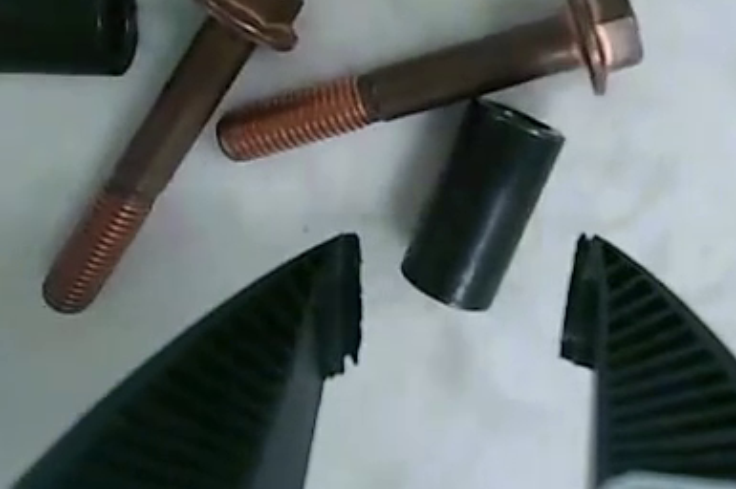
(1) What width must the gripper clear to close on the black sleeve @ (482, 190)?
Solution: About 0.016 m.
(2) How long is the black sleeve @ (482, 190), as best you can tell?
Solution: About 0.035 m.
